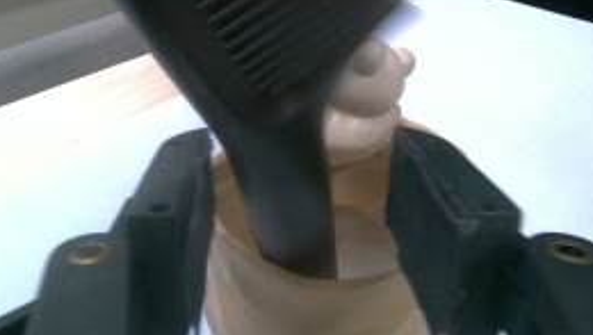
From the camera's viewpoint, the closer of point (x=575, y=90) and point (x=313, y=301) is point (x=313, y=301).
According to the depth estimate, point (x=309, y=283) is 0.110 m from the camera.
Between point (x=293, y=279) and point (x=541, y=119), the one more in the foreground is point (x=293, y=279).
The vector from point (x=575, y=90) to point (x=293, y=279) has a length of 0.303 m.
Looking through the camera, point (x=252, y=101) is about 0.077 m away.
